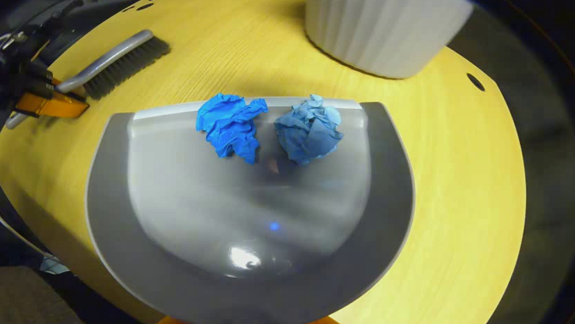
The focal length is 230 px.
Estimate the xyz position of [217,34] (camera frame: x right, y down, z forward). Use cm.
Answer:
(-10.2, -25.3, 31.1)

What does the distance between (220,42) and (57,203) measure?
1.193ft

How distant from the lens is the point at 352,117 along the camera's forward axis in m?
0.17

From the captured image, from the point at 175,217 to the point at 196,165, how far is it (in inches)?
1.83

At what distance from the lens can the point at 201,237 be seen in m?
0.13

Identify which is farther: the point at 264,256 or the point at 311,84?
the point at 311,84

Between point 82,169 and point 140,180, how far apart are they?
0.493ft

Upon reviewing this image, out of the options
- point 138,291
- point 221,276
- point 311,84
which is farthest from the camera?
point 311,84

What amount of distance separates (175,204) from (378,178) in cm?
14.8

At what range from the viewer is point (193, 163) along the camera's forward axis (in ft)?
0.51

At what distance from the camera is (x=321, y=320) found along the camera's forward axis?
0.08m

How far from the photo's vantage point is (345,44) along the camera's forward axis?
232mm

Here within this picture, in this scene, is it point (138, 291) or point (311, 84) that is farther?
point (311, 84)

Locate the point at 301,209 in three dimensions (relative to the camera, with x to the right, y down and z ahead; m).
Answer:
(0.010, 0.037, 0.151)

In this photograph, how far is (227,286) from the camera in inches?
4.47

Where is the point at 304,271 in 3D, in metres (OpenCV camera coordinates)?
(0.014, 0.080, 0.130)

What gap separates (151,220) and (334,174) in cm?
13.9

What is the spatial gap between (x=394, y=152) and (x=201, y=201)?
14.1 cm

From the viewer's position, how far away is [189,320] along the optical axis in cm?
7.3

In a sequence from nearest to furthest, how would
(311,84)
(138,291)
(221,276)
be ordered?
(138,291) < (221,276) < (311,84)

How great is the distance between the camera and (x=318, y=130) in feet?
0.51

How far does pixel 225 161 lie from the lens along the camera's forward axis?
0.16 m
